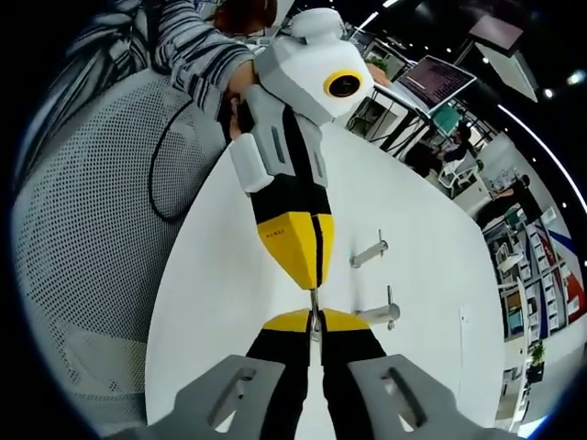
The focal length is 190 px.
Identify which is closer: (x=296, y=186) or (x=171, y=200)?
(x=296, y=186)

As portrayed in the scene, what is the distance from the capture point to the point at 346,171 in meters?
0.372

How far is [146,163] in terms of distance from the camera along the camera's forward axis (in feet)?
0.464

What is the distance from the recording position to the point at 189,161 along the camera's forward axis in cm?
21.0

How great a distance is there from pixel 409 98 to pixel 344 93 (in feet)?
1.906

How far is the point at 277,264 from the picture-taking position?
8.62 inches

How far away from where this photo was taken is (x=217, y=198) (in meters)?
0.229

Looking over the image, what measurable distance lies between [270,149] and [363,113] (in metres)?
2.527

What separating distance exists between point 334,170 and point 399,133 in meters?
0.555

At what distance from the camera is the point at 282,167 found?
10.1 cm

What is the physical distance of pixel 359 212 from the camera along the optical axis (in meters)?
0.326

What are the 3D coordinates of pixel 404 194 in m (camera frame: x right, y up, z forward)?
(0.251, 0.073, 0.439)

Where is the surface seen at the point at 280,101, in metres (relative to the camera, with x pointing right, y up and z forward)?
(-0.016, 0.082, 0.110)

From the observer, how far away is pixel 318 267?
0.388 ft

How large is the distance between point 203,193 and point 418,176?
0.627 m

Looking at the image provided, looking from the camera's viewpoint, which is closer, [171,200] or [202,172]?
[171,200]

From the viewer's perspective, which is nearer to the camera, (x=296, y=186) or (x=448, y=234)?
(x=296, y=186)

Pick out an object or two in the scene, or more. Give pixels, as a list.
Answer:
- mesh chair [83,230]
- thin cotter pin [314,305]
